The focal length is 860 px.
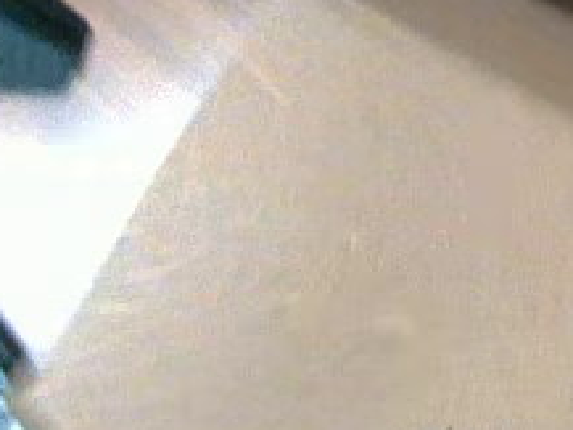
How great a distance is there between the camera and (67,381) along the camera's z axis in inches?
9.40

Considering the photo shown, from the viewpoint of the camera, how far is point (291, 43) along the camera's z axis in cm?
22.2

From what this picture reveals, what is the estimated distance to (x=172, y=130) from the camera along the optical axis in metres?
0.464

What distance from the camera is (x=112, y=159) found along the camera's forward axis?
20.40 inches

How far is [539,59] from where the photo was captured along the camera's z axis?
205 mm

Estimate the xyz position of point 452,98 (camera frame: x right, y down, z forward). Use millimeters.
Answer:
(36, -25, 183)

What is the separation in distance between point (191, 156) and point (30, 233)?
40.9 cm

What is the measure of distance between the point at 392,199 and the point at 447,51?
3.5cm

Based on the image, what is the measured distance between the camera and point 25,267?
63.2 cm

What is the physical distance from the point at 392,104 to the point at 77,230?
1.304 ft

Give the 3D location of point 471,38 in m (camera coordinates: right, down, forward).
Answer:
(0.045, -0.043, 0.204)

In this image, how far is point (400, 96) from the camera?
7.66 inches

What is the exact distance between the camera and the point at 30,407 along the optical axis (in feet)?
0.803

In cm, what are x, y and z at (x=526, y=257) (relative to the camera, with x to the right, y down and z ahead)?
(4.8, 0.9, 16.8)

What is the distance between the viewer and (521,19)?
0.256 meters

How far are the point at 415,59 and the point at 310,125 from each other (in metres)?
0.033
